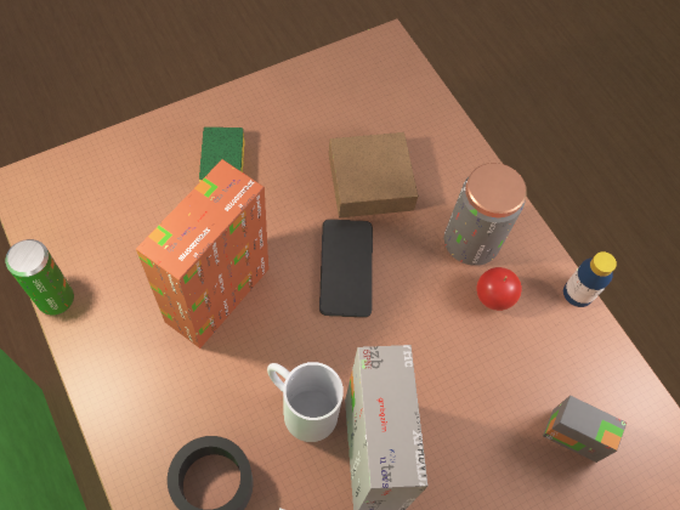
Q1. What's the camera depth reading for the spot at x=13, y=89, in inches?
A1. 90.9

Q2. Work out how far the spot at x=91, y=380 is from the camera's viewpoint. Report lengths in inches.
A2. 39.2

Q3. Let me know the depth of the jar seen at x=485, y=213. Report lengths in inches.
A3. 38.8

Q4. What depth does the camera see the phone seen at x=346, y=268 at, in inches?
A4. 42.8

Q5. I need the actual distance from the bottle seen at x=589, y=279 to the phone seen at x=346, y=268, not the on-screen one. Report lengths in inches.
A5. 13.1

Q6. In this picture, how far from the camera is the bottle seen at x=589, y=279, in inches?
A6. 40.5

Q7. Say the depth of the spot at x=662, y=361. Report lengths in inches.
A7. 79.9

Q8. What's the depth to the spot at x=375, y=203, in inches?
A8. 43.8

